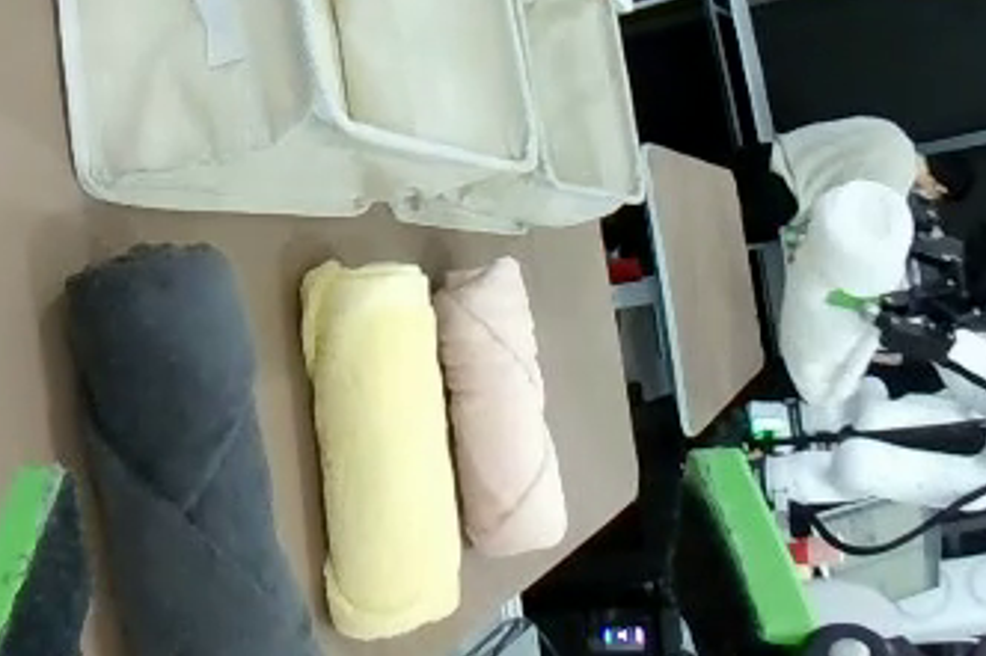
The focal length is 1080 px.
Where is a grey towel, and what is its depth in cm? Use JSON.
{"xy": [191, 482], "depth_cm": 41.9}
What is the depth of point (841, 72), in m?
4.308
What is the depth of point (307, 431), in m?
0.613
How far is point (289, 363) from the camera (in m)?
0.610
